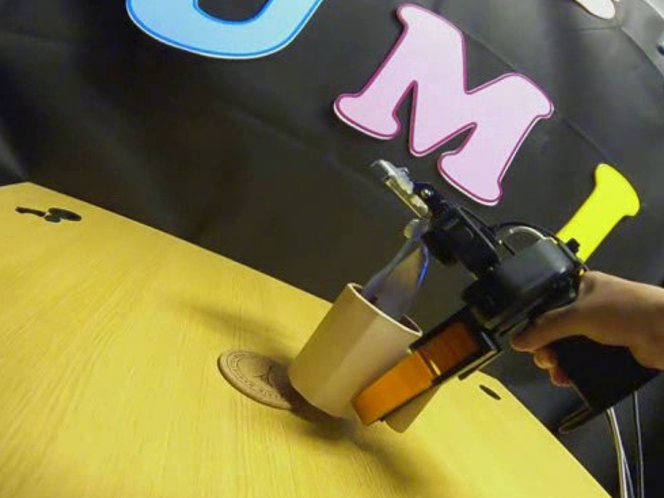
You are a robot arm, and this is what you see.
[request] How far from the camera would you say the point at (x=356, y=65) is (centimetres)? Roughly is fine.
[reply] Close to 65 cm.
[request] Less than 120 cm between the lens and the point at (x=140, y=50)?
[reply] yep
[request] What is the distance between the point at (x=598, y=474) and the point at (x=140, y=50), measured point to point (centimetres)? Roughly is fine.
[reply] Roughly 147 cm in a straight line.
